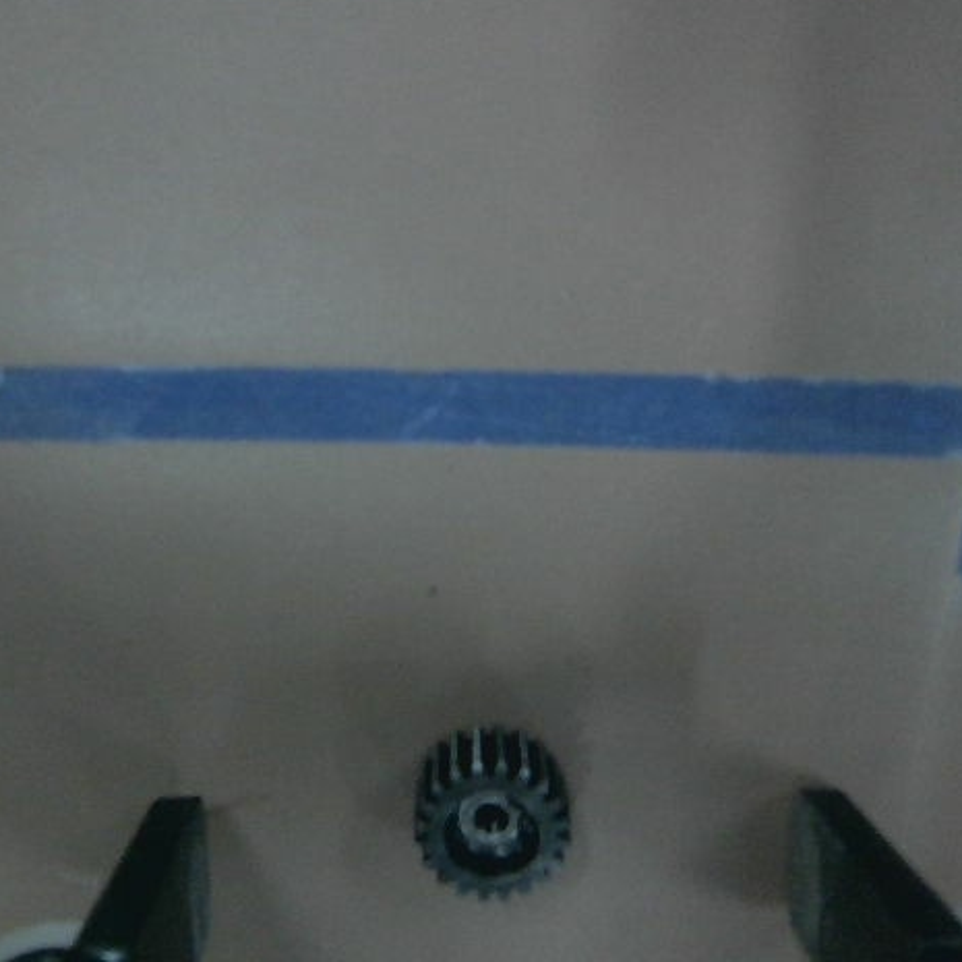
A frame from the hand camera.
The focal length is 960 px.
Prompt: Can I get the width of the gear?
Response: Somewhere near 2.1cm.

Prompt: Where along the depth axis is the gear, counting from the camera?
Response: About 13.4cm from the camera.

